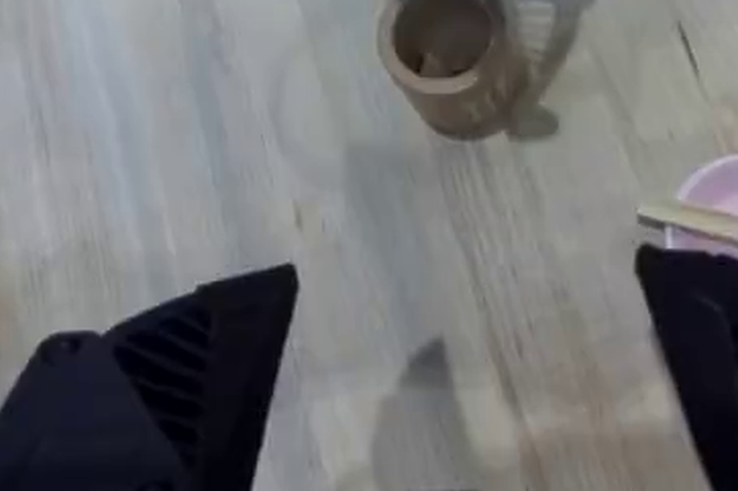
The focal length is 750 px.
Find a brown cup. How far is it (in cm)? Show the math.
Position in the image: (445, 33)
Endpoints: (394, 80), (512, 37)
Size in pixels = √((512 - 394)² + (80 - 37)²) = 126 px
Physical size ≈ 5.4 cm
Depth = focal length · physical size / size in pixels = 750 · 5.4 / 126 = 32.1 cm
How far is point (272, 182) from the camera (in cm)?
38.0
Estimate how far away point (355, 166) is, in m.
0.375
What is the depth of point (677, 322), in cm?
15.0
